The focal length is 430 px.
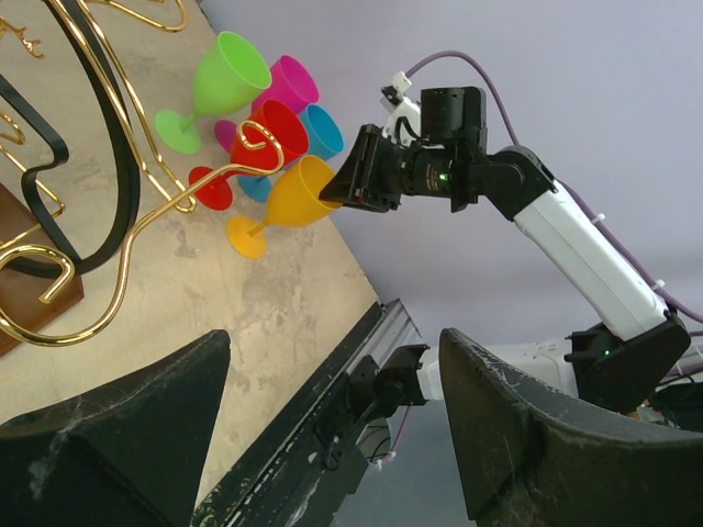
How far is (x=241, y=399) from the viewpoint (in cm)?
53.4

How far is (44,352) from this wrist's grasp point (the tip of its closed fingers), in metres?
0.376

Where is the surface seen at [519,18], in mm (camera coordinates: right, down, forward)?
(249, -382, 648)

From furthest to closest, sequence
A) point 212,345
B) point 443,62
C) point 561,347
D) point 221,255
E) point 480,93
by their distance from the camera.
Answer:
point 443,62 → point 221,255 → point 561,347 → point 480,93 → point 212,345

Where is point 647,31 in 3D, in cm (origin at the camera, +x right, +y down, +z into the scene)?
(40.4, -32.8, 58.7)

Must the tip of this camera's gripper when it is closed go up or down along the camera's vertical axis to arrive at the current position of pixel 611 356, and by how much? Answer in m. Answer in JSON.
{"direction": "down", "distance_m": 0.069}

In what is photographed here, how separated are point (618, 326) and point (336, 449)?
398 mm

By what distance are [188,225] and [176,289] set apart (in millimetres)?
100

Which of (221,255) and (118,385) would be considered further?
(221,255)

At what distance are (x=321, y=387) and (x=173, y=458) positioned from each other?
0.569 metres

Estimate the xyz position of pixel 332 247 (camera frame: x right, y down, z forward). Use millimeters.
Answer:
(-48, -38, 829)

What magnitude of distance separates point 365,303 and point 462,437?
28.48 inches

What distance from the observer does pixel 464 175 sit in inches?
18.11

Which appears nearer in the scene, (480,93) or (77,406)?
(77,406)

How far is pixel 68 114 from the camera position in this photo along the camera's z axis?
0.511 meters

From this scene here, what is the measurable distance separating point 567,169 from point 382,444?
1.774ft

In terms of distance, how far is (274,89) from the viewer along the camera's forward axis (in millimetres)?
618

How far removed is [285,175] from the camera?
0.557 m

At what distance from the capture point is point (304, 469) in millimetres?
560

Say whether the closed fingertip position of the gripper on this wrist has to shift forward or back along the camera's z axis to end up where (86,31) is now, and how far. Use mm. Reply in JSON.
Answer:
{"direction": "forward", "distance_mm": 68}

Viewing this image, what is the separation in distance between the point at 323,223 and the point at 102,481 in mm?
778

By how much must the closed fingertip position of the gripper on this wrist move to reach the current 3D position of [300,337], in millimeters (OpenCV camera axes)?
(-79, 84, 514)

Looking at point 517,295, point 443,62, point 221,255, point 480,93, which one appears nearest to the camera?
point 480,93

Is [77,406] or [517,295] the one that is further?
[517,295]

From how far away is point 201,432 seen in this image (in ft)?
0.389

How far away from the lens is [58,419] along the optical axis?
0.071 metres

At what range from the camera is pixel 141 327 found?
0.472 metres
